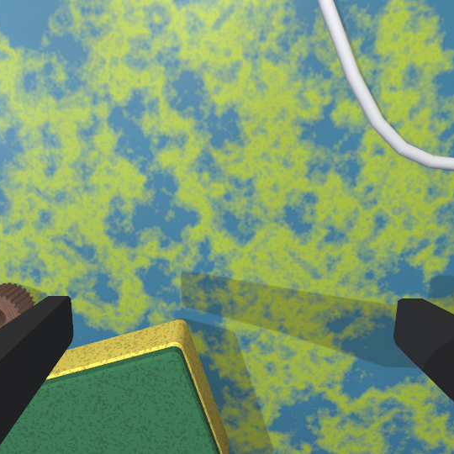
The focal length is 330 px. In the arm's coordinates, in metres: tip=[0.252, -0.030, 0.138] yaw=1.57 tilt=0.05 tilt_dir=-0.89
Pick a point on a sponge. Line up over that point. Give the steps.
Sponge: at (124, 400)
Going straight down, the gripper lands at: (227, 271)
Gap right in the image ≈ -0.042 m
Gap up in the image ≈ -0.046 m
Image right, in the arm's axes = (cos(yaw), sin(yaw)) = (cos(1.57), sin(1.57)) = (0.001, 1.000)
Image up, in the arm's axes = (-sin(yaw), cos(yaw)) = (-1.000, 0.001)
Move = gap right × image right + gap up × image up = -0.042 × (0.001, 1.000) + (-0.046) × (-1.000, 0.001) = (0.046, -0.042) m
Goal = tip + move = (0.252, -0.030) + (0.046, -0.042) = (0.298, -0.072) m
Distance to move = √(0.046² + (-0.042)²) = 0.062 m
Lined up already (within 0.02 m)? 0.062 ≥ 0.02, so no
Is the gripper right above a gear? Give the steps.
Gear: at (2, 300)
Going straight down, the gripper lands at: (227, 271)
Gap right in the image ≈ -0.099 m
Gap up in the image ≈ -0.011 m
Image right, in the arm's axes = (cos(yaw), sin(yaw)) = (cos(1.57), sin(1.57)) = (0.001, 1.000)
Image up, in the arm's axes = (-sin(yaw), cos(yaw)) = (-1.000, 0.001)
Move = gap right × image right + gap up × image up = -0.099 × (0.001, 1.000) + (-0.011) × (-1.000, 0.001) = (0.011, -0.099) m
Goal = tip + move = (0.252, -0.030) + (0.011, -0.099) = (0.263, -0.129) m
Distance to move = √(0.011² + (-0.099)²) = 0.100 m
Lined up (within 0.02 m)? 0.100 ≥ 0.02, so no
